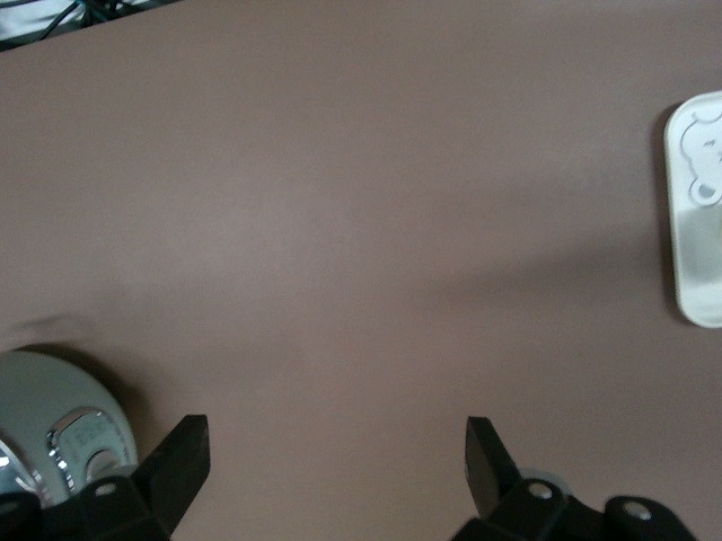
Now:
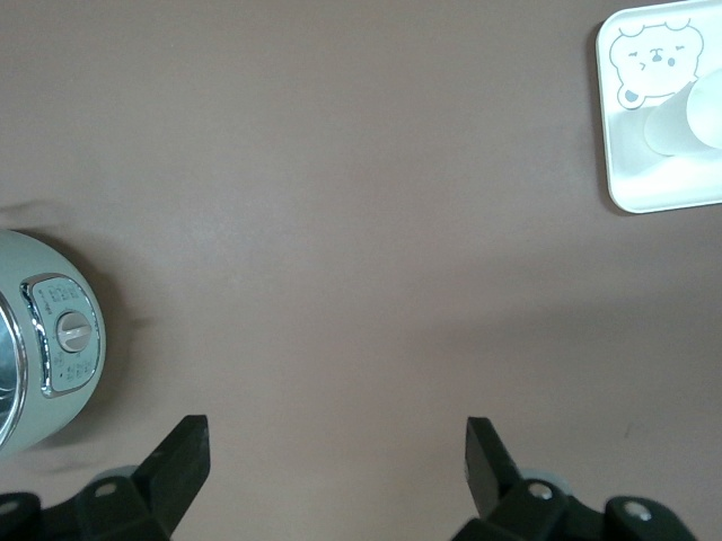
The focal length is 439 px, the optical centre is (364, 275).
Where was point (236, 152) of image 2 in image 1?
[259, 263]
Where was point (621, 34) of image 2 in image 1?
[695, 120]
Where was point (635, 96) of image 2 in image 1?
[711, 191]
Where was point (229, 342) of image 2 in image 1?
[261, 455]
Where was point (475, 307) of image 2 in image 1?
[521, 422]
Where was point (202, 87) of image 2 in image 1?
[220, 195]
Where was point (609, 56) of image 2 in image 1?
[681, 146]
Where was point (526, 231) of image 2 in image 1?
[578, 343]
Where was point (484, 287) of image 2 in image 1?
[531, 403]
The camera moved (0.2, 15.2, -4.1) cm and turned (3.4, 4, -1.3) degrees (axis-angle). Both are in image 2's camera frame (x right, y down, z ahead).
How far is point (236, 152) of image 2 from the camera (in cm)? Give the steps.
In image 1: (259, 263)
Lens distortion: small
With the camera's turn undone = (259, 263) rotated by (-3.4, -4, 1.3) degrees = (226, 286)
Disparity in y = 286 - 152 = 134 px
Pixels from centre = 286 - 275 = 11 px
Depth = (focal length * move down - pixels from centre * move ahead) / disparity = (439 * 15.2 - 11 * (-4.1)) / 134 = (6672.8 - (-45.1)) / 134 = 6717.9 / 134 = 50.1 cm
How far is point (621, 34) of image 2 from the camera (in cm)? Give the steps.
In image 1: (695, 120)
Lens distortion: small
With the camera's turn undone = (695, 120) rotated by (-3.4, -4, 1.3) degrees = (647, 162)
Disparity in y = 162 - 34 = 128 px
Pixels from centre = 162 - 275 = -113 px
Depth = (focal length * move down - pixels from centre * move ahead) / disparity = (439 * 15.2 - (-113) * (-4.1)) / 128 = (6672.8 - 463.3) / 128 = 6209.5 / 128 = 48.5 cm
